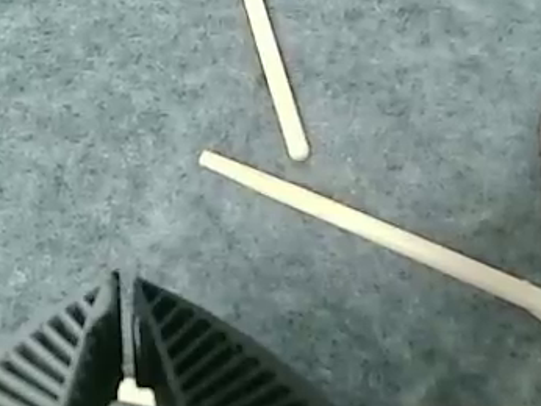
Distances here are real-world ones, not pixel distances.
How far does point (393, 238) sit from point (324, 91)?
0.046 metres

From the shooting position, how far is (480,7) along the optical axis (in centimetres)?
21.0

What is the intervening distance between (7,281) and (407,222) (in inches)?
4.08

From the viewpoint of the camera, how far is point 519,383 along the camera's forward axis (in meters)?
0.168

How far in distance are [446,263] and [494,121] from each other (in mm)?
44

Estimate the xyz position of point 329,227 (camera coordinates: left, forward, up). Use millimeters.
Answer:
(-15, 183, -6)

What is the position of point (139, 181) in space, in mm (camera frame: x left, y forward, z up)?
(35, 188, 6)

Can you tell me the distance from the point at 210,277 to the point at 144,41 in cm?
7.6

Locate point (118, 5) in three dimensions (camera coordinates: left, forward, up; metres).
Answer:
(0.047, 0.211, 0.061)

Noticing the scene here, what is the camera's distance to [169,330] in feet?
0.364

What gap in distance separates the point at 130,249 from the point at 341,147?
0.062 metres

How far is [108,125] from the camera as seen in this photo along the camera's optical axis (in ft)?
0.639

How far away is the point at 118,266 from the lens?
17.9 centimetres

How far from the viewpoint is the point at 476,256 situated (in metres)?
0.180

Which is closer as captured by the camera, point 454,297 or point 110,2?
point 454,297

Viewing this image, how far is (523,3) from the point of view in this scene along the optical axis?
0.687 feet

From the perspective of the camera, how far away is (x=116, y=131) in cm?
19.4

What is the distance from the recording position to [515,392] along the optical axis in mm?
168

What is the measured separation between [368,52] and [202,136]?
0.175 ft
